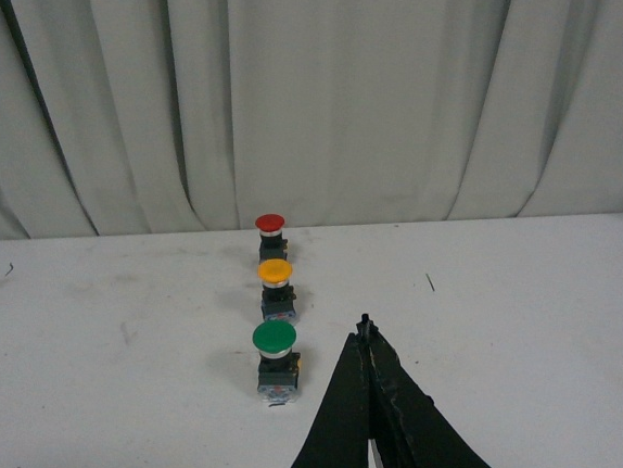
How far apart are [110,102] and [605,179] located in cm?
72.9

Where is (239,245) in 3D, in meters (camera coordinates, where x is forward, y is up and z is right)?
(0.651, -0.018, -0.109)

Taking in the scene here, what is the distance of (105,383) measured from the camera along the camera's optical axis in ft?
1.40

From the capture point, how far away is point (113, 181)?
625 millimetres

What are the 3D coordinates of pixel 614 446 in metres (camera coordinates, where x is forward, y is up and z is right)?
(0.357, -0.179, 0.255)

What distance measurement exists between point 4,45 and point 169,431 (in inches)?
19.62

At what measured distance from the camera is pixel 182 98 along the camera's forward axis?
1.822ft

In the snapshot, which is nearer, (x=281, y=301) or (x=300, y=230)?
(x=281, y=301)

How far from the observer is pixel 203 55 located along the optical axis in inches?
20.79

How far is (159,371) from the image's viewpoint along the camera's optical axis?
0.44 m

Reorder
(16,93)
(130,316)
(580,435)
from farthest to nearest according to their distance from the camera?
(16,93) → (130,316) → (580,435)

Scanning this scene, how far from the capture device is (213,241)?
2.185 ft

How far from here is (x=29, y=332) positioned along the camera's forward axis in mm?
496

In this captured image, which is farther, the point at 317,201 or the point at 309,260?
the point at 317,201

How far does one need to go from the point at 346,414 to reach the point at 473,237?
634 mm

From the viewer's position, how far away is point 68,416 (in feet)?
1.29

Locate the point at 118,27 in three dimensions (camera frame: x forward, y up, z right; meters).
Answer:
(0.503, 0.240, -0.224)

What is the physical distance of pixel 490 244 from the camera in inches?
25.12

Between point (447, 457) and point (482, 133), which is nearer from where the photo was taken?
point (447, 457)

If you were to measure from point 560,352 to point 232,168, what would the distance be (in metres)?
0.47

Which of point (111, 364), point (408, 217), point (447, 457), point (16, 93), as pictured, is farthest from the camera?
point (408, 217)

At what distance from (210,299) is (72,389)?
179 millimetres

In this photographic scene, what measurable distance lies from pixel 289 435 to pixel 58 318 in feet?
1.09
